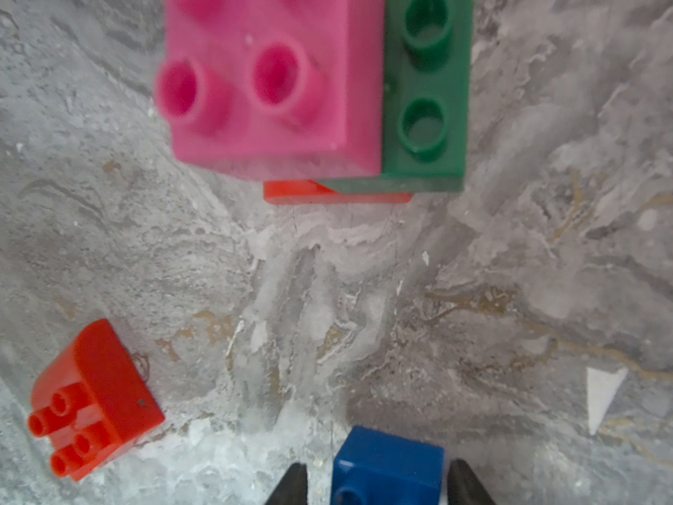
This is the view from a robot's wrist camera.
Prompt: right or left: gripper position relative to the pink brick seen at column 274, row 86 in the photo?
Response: Right

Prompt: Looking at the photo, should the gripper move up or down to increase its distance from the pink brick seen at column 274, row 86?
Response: Down

